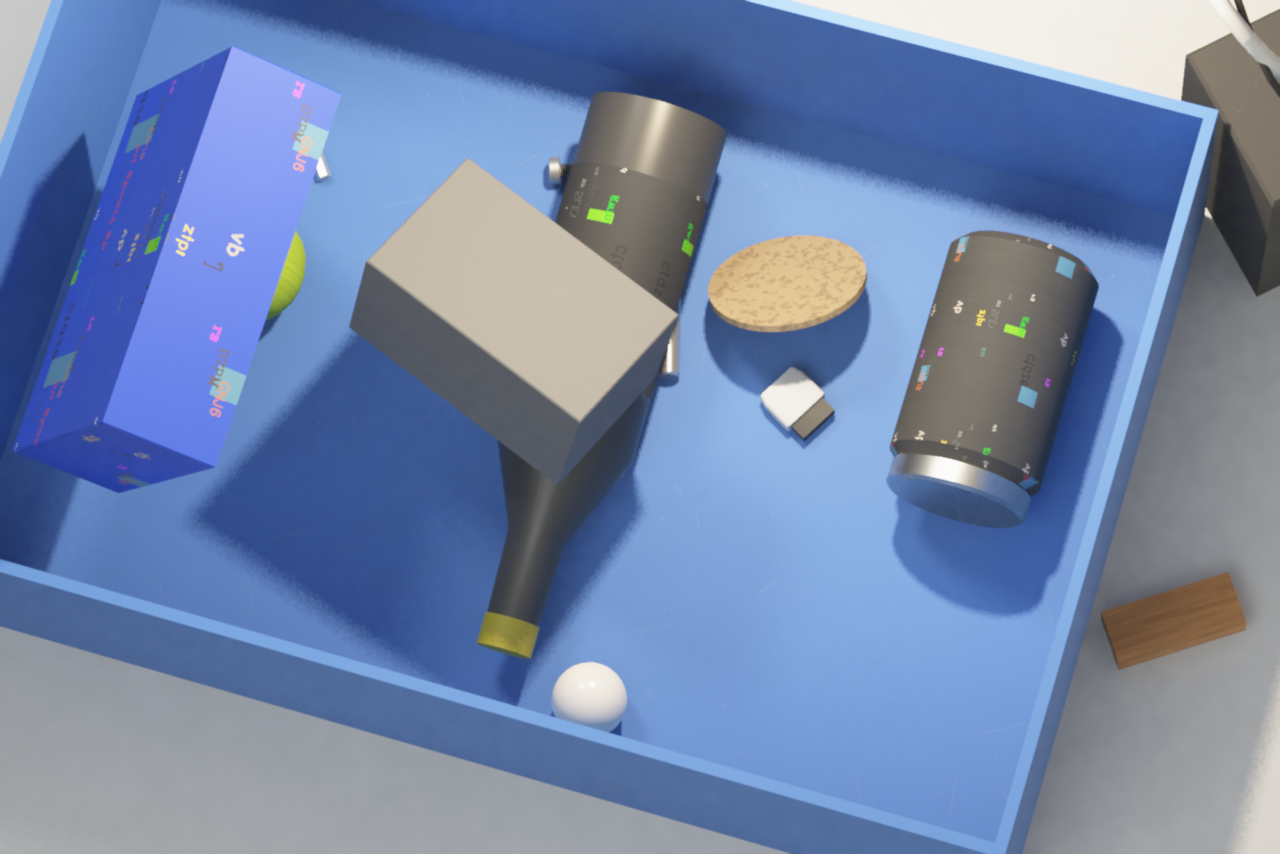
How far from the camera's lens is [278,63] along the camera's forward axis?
2.51m

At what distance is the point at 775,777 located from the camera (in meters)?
2.38

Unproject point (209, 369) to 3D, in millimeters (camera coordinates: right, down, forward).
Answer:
(-215, -29, 2253)

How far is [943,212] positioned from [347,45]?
1.138 feet

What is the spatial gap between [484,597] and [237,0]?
0.38m

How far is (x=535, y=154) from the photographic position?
2487mm

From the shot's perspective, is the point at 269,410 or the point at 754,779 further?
the point at 269,410

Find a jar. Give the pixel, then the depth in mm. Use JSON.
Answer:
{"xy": [991, 378], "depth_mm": 2347}

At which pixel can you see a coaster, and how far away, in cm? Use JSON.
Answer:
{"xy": [787, 283], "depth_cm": 242.2}

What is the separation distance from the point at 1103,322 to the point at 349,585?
432 millimetres

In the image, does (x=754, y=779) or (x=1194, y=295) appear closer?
(x=754, y=779)

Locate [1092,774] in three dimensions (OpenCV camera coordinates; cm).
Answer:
(23.8, 18.3, 237.3)

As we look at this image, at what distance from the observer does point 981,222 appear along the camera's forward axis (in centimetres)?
245.6

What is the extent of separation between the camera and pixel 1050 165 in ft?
7.97

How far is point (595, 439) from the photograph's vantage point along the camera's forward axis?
2341 mm

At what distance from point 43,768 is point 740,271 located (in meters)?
0.46

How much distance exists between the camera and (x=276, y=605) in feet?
7.97

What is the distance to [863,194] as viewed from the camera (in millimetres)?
2466
